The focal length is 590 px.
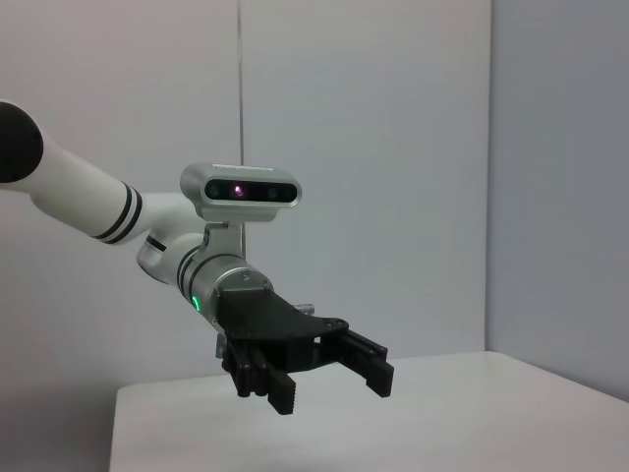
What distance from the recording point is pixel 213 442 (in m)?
0.608

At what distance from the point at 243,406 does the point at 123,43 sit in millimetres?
488

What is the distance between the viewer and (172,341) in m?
0.824

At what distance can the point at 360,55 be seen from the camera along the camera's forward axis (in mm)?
888

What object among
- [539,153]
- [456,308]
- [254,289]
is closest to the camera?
[254,289]

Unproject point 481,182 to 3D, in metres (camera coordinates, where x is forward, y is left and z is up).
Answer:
(0.969, -0.260, 0.089)

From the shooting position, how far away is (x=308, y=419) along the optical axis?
673 mm

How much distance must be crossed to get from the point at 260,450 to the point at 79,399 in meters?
0.329

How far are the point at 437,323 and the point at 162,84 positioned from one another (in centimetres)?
55.2

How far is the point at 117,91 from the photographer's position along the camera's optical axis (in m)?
0.783

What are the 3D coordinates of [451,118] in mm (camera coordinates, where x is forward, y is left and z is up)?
(944, -206, 188)

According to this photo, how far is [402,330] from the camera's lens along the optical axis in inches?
37.20

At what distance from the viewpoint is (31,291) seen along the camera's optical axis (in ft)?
2.501

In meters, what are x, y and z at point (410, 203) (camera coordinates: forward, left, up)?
(0.933, -0.140, 0.054)

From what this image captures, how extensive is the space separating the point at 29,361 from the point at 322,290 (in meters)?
0.405

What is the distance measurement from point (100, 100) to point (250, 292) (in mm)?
433

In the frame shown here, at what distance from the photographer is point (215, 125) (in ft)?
2.724

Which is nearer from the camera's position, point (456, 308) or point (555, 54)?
point (555, 54)

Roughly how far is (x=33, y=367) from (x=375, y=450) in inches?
18.17

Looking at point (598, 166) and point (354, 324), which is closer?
point (598, 166)

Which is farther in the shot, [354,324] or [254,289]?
[354,324]

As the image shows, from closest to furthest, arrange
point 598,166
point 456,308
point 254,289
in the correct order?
point 254,289
point 598,166
point 456,308

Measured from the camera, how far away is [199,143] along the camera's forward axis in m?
0.825
